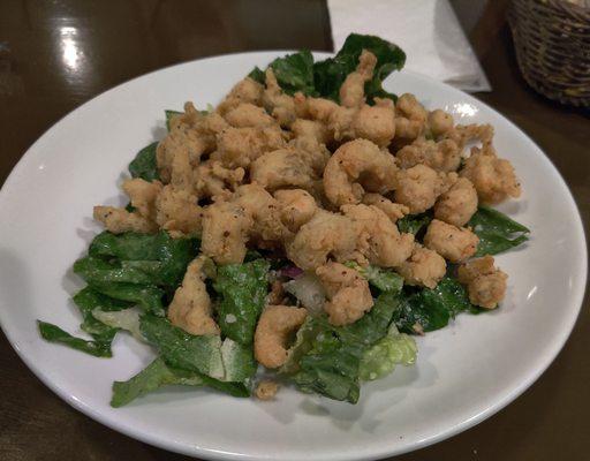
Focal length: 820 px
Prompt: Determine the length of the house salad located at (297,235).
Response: Around 22.0 centimetres long.

